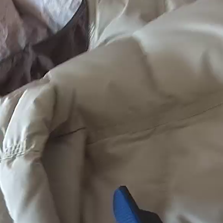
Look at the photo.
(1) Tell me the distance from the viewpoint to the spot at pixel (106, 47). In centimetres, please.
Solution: 21.6 cm.
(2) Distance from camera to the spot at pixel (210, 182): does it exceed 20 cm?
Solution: No.
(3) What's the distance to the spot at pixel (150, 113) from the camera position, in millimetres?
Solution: 172 mm.
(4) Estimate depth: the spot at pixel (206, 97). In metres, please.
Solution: 0.156 m.
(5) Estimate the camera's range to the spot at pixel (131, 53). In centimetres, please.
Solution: 19.6 cm.
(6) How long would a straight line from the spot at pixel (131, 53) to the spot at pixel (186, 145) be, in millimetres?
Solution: 89 mm.
